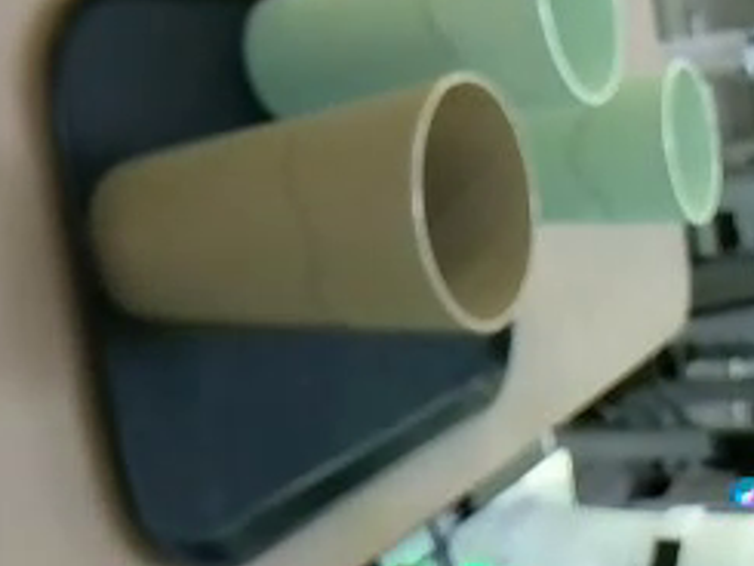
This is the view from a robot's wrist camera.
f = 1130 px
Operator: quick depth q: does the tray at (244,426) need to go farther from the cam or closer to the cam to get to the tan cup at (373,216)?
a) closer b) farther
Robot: a
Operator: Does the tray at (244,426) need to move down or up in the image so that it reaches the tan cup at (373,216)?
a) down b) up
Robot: b
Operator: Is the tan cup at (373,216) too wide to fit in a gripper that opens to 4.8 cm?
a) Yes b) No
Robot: a
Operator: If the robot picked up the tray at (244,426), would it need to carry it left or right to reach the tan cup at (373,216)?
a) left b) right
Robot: b
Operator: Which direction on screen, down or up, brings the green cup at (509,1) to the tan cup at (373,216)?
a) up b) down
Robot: b
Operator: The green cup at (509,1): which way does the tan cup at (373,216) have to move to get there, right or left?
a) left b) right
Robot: b
